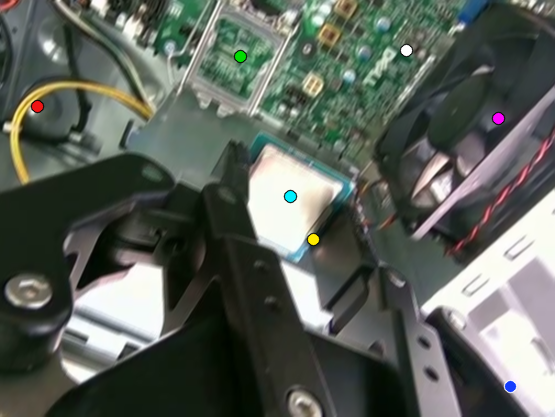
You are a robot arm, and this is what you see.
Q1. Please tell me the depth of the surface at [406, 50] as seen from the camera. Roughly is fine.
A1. 28 centimeters

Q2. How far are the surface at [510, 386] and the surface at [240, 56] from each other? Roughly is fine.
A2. 25 centimeters

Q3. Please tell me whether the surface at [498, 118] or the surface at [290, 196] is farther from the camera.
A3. the surface at [498, 118]

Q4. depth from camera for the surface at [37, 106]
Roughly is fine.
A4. 32 centimeters

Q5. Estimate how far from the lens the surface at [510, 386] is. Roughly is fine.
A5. 10 centimeters

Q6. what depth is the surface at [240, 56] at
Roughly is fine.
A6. 29 centimeters

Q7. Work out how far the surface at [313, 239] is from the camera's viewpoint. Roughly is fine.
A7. 16 centimeters

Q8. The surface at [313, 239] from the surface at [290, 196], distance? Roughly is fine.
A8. 2 centimeters

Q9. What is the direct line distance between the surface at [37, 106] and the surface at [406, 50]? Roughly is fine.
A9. 26 centimeters

